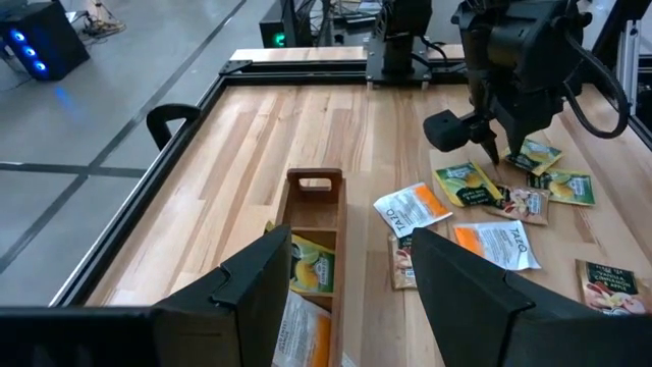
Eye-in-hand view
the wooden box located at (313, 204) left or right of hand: Left
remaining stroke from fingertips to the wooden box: 315 millimetres
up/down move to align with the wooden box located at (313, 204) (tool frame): 120 millimetres down
